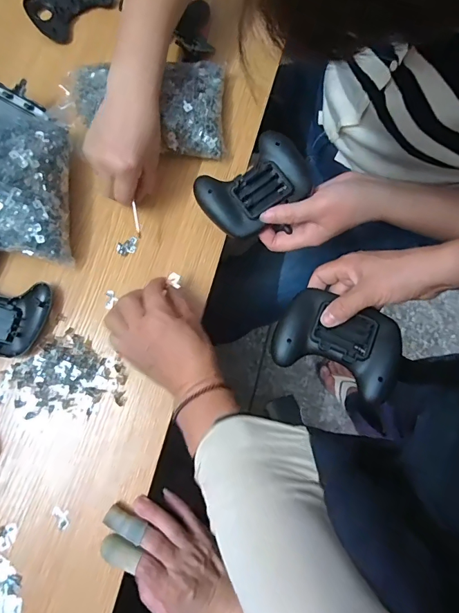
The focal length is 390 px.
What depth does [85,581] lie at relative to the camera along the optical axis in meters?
0.445

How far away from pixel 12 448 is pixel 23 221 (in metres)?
0.254

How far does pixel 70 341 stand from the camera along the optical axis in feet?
1.506

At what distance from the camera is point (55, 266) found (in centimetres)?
47.4

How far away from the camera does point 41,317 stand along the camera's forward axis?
0.457 metres

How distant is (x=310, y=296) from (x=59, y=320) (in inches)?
11.59

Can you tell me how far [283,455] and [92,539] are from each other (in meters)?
0.255

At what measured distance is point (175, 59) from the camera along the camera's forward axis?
504 millimetres

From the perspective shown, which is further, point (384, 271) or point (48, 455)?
point (48, 455)

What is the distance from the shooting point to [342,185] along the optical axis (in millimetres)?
401

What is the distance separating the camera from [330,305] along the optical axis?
39.8 cm

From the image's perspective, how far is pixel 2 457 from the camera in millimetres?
446

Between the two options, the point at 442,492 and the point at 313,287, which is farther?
the point at 313,287

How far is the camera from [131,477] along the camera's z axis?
44.3 cm

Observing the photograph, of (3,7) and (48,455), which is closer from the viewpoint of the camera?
(48,455)

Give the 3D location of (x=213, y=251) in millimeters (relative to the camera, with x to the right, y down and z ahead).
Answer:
(-20, -70, 481)

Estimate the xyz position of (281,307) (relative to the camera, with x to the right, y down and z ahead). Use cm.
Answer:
(9.3, -0.2, 71.0)

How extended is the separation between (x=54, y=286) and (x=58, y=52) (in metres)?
0.350

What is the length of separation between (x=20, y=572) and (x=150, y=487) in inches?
6.21

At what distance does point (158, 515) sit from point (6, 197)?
1.217ft

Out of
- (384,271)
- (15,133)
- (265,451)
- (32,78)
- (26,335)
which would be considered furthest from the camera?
(32,78)

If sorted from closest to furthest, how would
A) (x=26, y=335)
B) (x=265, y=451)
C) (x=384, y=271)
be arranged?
(x=265, y=451) < (x=384, y=271) < (x=26, y=335)

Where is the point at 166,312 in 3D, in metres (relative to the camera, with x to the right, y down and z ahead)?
(-0.061, 0.004, 0.376)
